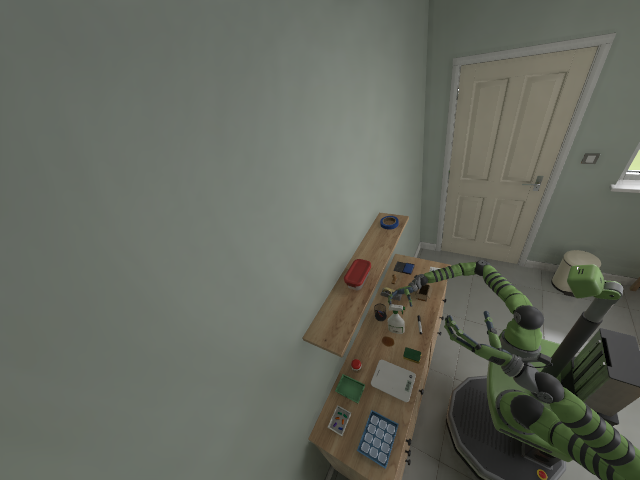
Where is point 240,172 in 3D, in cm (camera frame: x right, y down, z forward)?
(-22.0, -18.7, 72.1)

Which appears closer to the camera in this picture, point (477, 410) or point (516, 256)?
point (477, 410)

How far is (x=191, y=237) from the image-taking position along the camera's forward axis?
2.066 ft

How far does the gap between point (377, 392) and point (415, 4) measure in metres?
2.41

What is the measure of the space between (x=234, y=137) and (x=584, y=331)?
4.384ft

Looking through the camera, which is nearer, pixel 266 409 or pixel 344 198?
pixel 266 409

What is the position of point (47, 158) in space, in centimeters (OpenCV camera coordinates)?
(-42.0, -12.6, 40.2)

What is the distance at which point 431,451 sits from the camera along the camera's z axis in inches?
72.95

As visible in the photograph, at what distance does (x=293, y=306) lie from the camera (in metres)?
1.07

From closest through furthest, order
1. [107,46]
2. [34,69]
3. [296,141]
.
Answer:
[34,69] → [107,46] → [296,141]

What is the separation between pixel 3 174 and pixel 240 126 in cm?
45.4

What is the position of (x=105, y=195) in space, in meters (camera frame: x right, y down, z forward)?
(-0.388, -0.081, 0.471)

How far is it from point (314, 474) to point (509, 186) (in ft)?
9.11

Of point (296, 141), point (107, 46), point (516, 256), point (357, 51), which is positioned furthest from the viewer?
point (516, 256)

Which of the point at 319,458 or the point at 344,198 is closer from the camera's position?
the point at 344,198

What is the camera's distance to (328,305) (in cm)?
127.5

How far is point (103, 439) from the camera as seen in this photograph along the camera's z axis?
540 millimetres

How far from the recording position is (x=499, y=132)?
7.227ft

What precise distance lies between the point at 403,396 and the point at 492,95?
230.0 centimetres

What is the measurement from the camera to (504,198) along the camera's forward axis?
2.52 m

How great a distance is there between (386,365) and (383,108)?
1.53 m

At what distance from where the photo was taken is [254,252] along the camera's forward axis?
822mm

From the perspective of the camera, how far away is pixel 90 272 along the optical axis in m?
0.47
